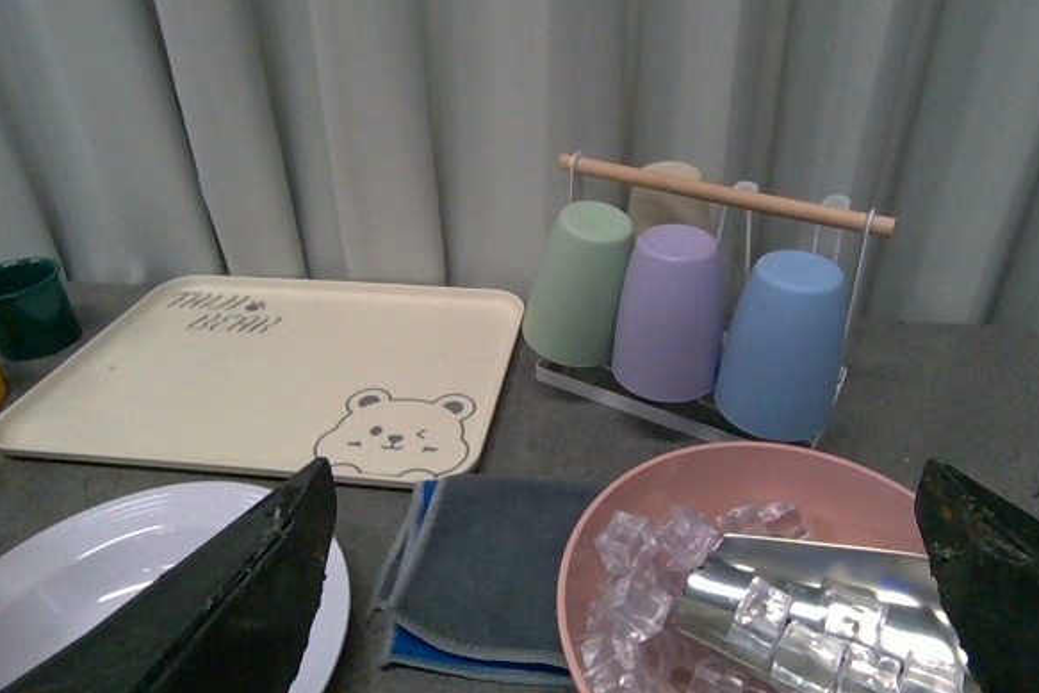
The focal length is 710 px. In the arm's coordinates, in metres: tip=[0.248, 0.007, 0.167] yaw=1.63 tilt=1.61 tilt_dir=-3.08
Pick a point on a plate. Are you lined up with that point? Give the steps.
Plate: pixel (82, 567)
Spot straight below the gripper: below the image
Gap right in the image ~ -0.292 m
Gap up in the image ~ 0.216 m
Image right, in the arm's axes = (cos(yaw), sin(yaw)) = (cos(1.63), sin(1.63)) = (-0.059, 0.998)
Image up, in the arm's axes = (-sin(yaw), cos(yaw)) = (-0.998, -0.059)
Move = gap right * image right + gap up * image up = -0.292 * (-0.059, 0.998) + 0.216 * (-0.998, -0.059) = (-0.198, -0.304) m
New position = tip + move = (0.248, 0.007) + (-0.198, -0.304) = (0.050, -0.297) m
Distance to move = sqrt((-0.198)**2 + (-0.304)**2) = 0.363 m
Lined up (within 0.02 m)? 0.363 >= 0.02, so no
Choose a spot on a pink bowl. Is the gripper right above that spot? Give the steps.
Pink bowl: pixel (847, 505)
Spot straight below the gripper: below the image
Gap right in the image ~ 0.140 m
Gap up in the image ~ 0.206 m
Image right, in the arm's axes = (cos(yaw), sin(yaw)) = (cos(1.63), sin(1.63)) = (-0.059, 0.998)
Image up, in the arm's axes = (-sin(yaw), cos(yaw)) = (-0.998, -0.059)
Move = gap right * image right + gap up * image up = 0.140 * (-0.059, 0.998) + 0.206 * (-0.998, -0.059) = (-0.214, 0.128) m
New position = tip + move = (0.248, 0.007) + (-0.214, 0.128) = (0.034, 0.135) m
Distance to move = sqrt((-0.214)**2 + 0.128**2) = 0.249 m
Lined up (within 0.02 m)? 0.249 >= 0.02, so no
